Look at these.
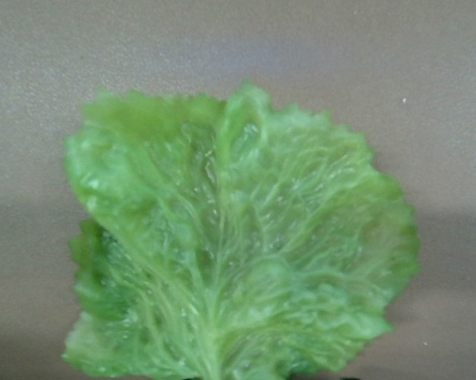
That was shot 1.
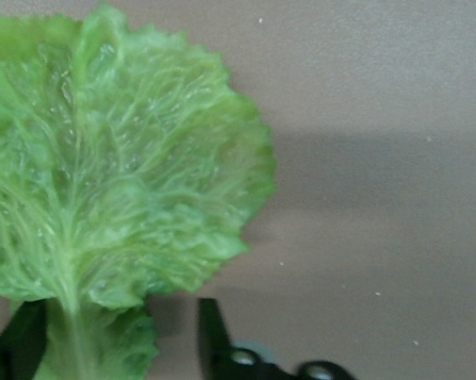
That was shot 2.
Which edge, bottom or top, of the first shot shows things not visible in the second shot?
Top
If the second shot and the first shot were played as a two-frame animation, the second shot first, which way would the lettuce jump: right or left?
Right
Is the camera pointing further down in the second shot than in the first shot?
Yes
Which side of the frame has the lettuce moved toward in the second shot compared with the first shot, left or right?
Left
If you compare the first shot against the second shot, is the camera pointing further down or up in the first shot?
Up
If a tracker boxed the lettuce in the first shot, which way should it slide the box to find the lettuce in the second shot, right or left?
Left
